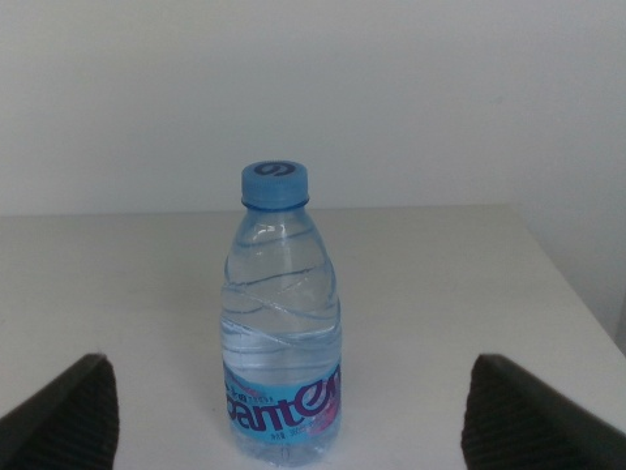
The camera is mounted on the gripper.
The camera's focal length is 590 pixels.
how far is the bottle away from the gripper tips 15.4 centimeters.
